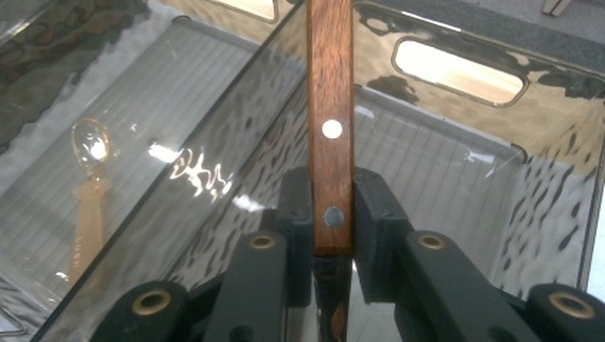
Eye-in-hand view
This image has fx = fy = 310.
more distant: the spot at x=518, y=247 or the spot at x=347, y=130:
spot at x=518, y=247
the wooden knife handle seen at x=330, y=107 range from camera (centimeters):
8.7
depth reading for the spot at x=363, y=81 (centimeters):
25.8
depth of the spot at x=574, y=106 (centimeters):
18.2
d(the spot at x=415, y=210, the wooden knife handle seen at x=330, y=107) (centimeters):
15.3
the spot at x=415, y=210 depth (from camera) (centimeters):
21.5
